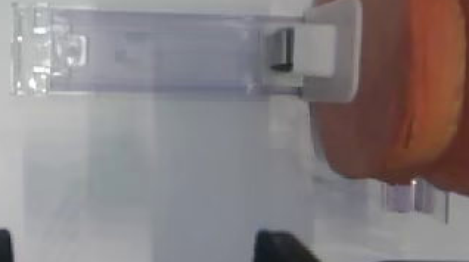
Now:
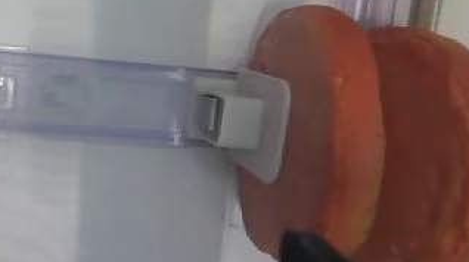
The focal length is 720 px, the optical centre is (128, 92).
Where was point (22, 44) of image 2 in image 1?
[92, 4]
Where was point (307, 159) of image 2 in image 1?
[385, 57]
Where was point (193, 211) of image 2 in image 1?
[274, 163]
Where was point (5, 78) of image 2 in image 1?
[78, 38]
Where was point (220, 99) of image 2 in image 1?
[289, 29]
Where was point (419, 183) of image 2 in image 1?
out of view
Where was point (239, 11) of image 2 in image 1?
out of view
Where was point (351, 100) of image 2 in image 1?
out of view
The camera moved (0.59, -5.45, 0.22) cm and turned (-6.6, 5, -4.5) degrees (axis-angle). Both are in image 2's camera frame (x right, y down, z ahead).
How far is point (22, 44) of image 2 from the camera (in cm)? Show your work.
Match in image 1: (92, 4)
Lens distortion: small
With the camera's turn undone = (92, 4) rotated by (6.6, -5, 4.5) degrees = (38, -88)
Shift in y = -88 - 44 = -132 px
Pixels from centre = -88 - 92 = -180 px
Depth = (focal length · move down - pixels from centre · move ahead) / shift = (720 · (-5.45) - (-180) · 0.22) / (-132) = (-3924 - (-39.6)) / (-132) = -3884.4 / (-132) = 29.4 cm
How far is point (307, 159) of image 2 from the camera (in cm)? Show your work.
Match in image 1: (385, 57)
Lens distortion: small
With the camera's turn undone = (385, 57) rotated by (6.6, -5, 4.5) degrees = (324, -7)
Shift in y = -7 - 159 = -166 px
Pixels from centre = -7 - 92 = -99 px
Depth = (focal length · move down - pixels from centre · move ahead) / shift = (720 · (-5.45) - (-99) · 0.22) / (-166) = (-3924 - (-21.78)) / (-166) = -3902.22 / (-166) = 23.5 cm
